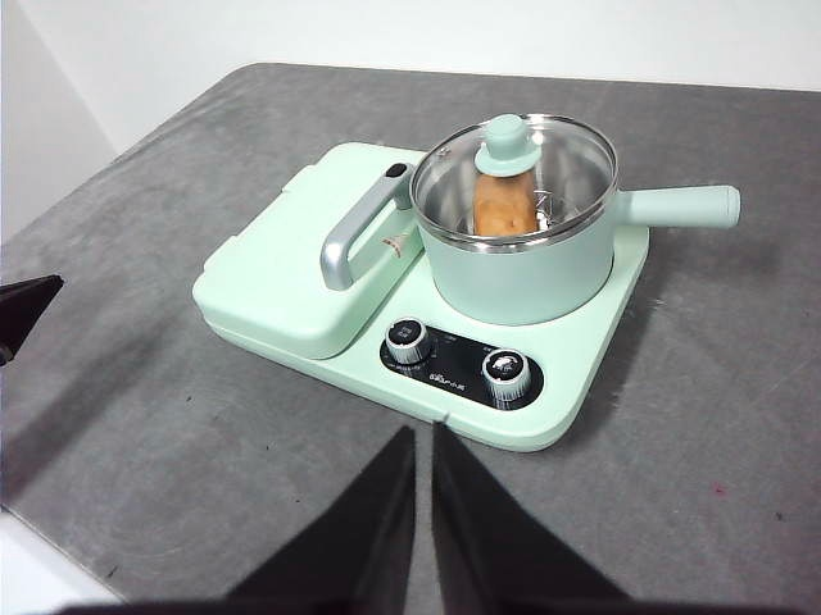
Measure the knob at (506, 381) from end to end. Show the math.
Physical span ≈ 3.7 cm
Edge pixels: (506, 349), (506, 400)
Span in pixels = 400 - 349 = 51 px
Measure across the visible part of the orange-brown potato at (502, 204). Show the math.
Physical span ≈ 4.5 cm
Edge pixels: (474, 206), (534, 202)
Span in pixels = sqrt((534 - 474)^2 + (206 - 202)^2) = 60 px
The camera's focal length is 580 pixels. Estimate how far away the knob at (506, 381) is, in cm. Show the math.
Distance from the camera = focal length * physical span / span in pixels = 580 * 3.7 / 51 = 42.1 cm
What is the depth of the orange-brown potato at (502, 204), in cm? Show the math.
Distance from the camera = focal length * physical span / span in pixels = 580 * 4.5 / 60 = 43.5 cm
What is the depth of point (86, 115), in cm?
154.7
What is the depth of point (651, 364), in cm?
47.2
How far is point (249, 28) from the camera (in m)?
1.061
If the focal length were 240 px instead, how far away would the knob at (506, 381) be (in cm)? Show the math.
Distance from the camera = focal length * physical span / span in pixels = 240 * 3.7 / 51 = 17.4 cm
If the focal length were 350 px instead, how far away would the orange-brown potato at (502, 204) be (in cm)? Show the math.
Distance from the camera = focal length * physical span / span in pixels = 350 * 4.5 / 60 = 26.2 cm
